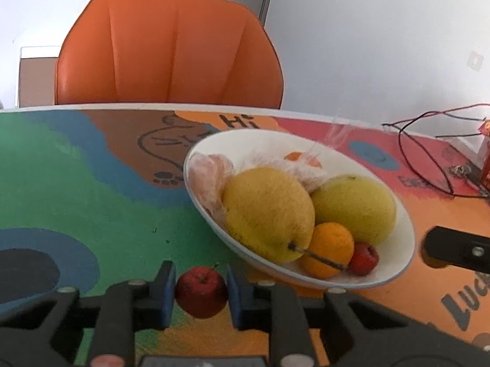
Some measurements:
In distance from the camera, the white bowl near column 236, row 144 compared with the small red apple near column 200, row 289 is farther.
In this photo, the way the white bowl near column 236, row 144 must go, left or right, to reach the small red fruit near column 364, row 260 is right.
the depth move for the small red apple to reach the small red fruit near column 364, row 260, relative to the camera, is farther
